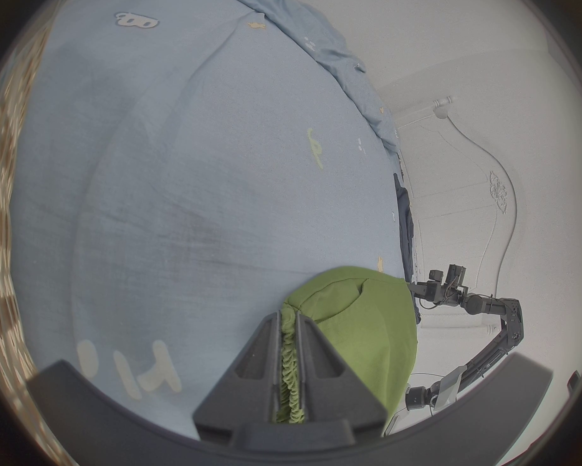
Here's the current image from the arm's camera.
whats closer to the camera the spot at pixel column 305, row 193 or the spot at pixel column 344, row 263 Answer: The spot at pixel column 305, row 193
Can you tell how far the spot at pixel column 369, row 190 is from the camera in m? Answer: 0.286 m
What's the depth to the spot at pixel column 388, row 187 in m? Answer: 0.450 m
distance from camera to the spot at pixel column 314, row 255 in m? Answer: 0.138 m
